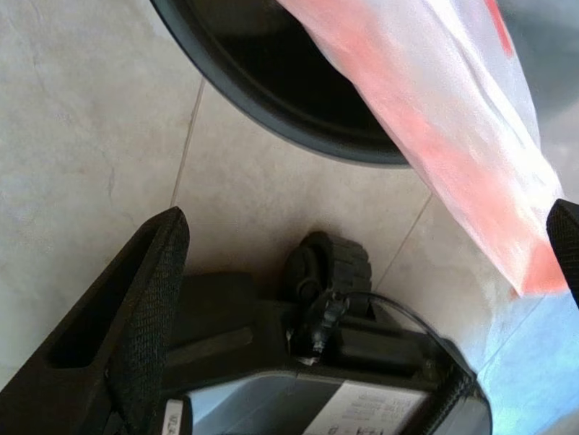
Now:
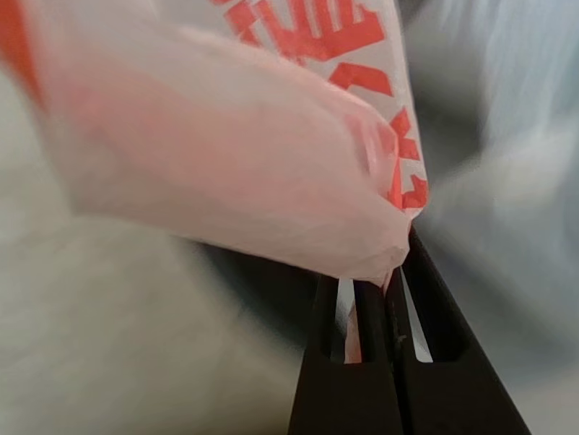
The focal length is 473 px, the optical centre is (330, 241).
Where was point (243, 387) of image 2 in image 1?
[191, 211]
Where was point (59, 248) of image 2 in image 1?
out of view
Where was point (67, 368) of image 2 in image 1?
[8, 178]
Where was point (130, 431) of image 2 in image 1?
[79, 247]
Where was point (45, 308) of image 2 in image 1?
out of view
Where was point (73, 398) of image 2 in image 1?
[18, 210]
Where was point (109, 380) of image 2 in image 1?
[54, 194]
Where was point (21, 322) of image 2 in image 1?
out of view
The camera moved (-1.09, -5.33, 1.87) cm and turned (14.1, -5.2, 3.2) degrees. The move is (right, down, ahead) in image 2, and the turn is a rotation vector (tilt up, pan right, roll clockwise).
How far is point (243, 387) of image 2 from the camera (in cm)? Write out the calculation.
Same point in image 1: (191, 211)
Lens distortion: small
Without the rotation = (191, 211) rotated by (-14.1, 5.2, -3.2) degrees = (237, 334)
Shift in y = 334 - 387 = -53 px
Pixels from centre = 334 - 241 = 93 px
Depth = (focal length × move down - pixels from centre × move ahead) / shift = (473 × (-5.33) - 93 × 1.87) / (-53) = (-2521.09 - 173.91) / (-53) = -2695 / (-53) = 50.8 cm
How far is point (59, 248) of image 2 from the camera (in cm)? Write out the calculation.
Same point in image 1: out of view, so can't triangulate
Depth ≈ 42.3 cm
